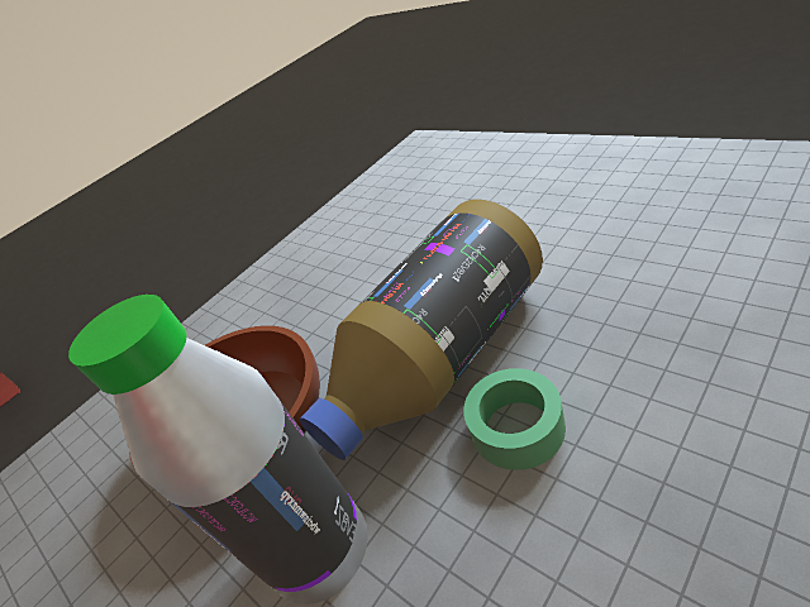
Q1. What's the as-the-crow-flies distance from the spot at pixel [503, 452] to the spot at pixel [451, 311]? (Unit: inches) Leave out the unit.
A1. 2.8

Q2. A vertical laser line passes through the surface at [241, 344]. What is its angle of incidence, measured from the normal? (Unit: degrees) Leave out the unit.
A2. 82

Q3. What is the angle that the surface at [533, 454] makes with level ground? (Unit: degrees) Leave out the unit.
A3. 90

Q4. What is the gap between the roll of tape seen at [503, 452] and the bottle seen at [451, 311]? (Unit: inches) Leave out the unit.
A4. 0.4

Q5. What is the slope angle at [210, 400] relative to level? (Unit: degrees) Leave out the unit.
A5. 67

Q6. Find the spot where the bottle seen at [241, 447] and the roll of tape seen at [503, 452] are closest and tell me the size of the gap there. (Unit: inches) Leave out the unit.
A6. 2.6

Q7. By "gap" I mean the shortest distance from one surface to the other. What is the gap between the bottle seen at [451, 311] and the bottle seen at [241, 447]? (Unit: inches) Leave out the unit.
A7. 0.4

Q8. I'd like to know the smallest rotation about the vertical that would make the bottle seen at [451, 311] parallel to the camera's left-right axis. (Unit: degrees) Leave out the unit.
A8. 51

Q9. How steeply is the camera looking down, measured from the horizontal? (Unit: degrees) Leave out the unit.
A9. 38

